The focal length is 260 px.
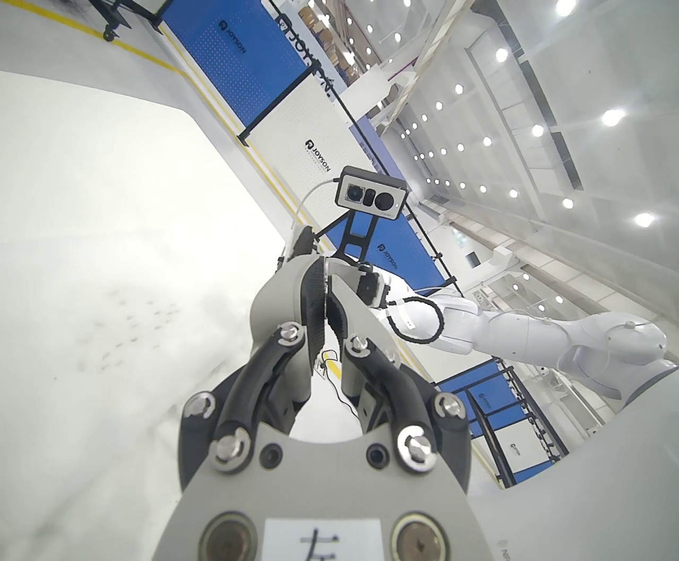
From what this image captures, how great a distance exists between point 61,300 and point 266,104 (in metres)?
3.102

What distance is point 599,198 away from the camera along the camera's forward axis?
5250mm

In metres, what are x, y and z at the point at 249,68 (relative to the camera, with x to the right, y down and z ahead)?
(-0.822, -2.168, 2.488)

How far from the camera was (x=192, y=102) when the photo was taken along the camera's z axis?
225.0cm

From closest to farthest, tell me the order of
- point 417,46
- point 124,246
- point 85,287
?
point 85,287 < point 124,246 < point 417,46

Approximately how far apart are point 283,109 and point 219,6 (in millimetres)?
1111

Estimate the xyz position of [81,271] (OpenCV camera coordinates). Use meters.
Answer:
(-0.242, -0.009, 0.234)

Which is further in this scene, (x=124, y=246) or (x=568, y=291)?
(x=568, y=291)

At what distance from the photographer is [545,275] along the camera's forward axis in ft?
19.804

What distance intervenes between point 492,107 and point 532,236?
3645mm

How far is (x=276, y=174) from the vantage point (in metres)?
2.982

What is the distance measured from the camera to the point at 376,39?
7.303 meters

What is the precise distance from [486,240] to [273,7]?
22.760 feet

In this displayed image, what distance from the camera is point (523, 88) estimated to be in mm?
5859

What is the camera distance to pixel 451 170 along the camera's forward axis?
801.0 cm

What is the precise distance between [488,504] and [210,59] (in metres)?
3.655

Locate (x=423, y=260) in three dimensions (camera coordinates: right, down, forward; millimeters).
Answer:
(1171, -256, 3175)

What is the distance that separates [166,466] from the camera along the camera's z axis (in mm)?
218

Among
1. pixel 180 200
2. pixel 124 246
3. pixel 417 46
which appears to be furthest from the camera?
pixel 417 46

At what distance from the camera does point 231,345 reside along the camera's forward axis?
1.173 ft

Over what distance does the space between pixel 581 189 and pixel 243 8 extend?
25.789ft

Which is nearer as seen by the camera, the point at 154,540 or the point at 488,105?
the point at 154,540

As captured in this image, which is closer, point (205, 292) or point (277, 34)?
point (205, 292)
